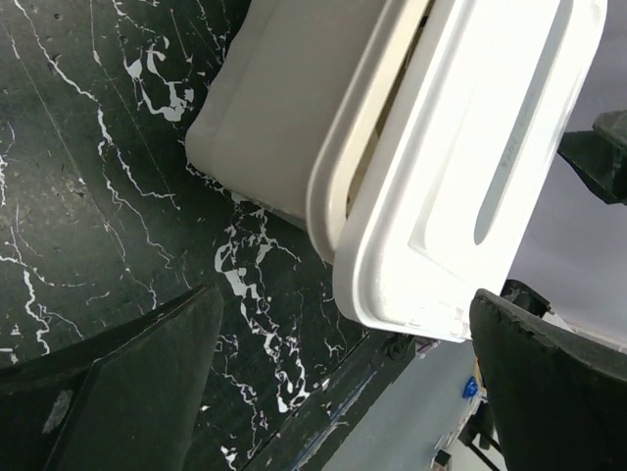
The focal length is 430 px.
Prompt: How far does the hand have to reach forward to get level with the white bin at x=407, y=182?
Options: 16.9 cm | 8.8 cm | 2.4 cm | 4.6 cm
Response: 4.6 cm

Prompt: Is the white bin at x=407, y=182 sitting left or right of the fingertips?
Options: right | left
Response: right

